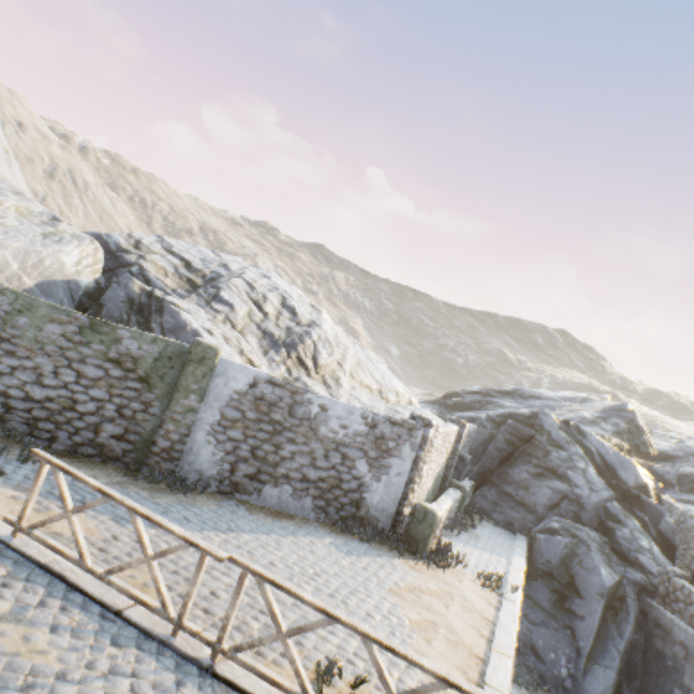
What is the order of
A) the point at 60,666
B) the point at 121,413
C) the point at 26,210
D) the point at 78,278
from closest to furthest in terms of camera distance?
1. the point at 60,666
2. the point at 121,413
3. the point at 78,278
4. the point at 26,210

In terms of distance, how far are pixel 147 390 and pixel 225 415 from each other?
182 centimetres

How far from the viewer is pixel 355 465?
14679 millimetres

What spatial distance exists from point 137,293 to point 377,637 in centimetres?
1254

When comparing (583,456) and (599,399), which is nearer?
(583,456)

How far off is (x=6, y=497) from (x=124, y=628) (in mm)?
3797

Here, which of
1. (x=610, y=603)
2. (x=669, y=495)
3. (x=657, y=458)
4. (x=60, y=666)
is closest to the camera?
(x=60, y=666)

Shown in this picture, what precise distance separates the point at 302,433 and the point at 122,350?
15.0 ft

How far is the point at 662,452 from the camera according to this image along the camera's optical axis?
101ft

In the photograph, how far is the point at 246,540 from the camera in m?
11.7

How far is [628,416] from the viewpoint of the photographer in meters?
29.3

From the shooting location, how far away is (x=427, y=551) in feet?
47.9

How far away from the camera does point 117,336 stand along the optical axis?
13043mm

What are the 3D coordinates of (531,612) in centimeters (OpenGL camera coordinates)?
(592, -839, -1880)

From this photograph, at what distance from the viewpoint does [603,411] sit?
95.8ft

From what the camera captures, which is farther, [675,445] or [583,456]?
[675,445]

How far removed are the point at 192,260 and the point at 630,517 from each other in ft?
64.2

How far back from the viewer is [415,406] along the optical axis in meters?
28.1

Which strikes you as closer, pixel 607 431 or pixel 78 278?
pixel 78 278

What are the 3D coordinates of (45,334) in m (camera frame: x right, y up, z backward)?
(-6.49, 0.31, -12.69)

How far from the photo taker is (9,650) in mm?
6436

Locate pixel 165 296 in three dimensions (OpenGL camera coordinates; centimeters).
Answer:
(-519, 149, -1669)

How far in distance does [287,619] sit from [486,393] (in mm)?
26875
